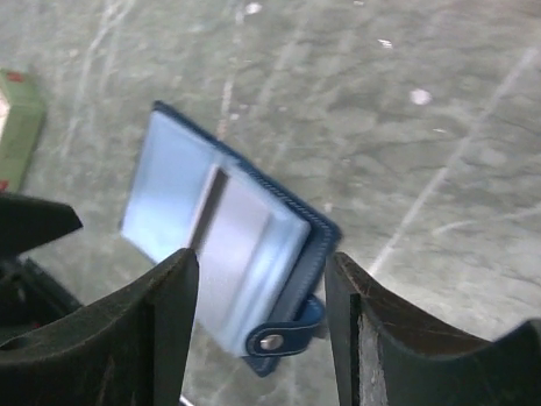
**Question:** Could you estimate how far pixel (108, 84) is from the camera?
Options: 353 mm | 177 mm | 704 mm
**Answer:** 353 mm

**Question:** what's the real distance pixel (33, 347) to pixel (479, 179)
Options: 166 mm | 256 mm | 395 mm | 609 mm
**Answer:** 166 mm

**Question:** Find the distance between pixel (367, 221) and pixel (204, 139).
Options: 184 mm | 77 mm | 50 mm | 119 mm
**Answer:** 119 mm

**Question:** Work out how far pixel (83, 59) is from pixel (108, 84).
Options: 45 mm | 72 mm | 180 mm | 114 mm
**Answer:** 45 mm

**Question:** Identify whichever of pixel (83, 59) and pixel (33, 347) lies farther from the camera.
Options: pixel (83, 59) | pixel (33, 347)
**Answer:** pixel (83, 59)

**Question:** Find the distance between pixel (479, 179) and the camera.
Options: 88 mm | 181 mm | 372 mm
**Answer:** 181 mm

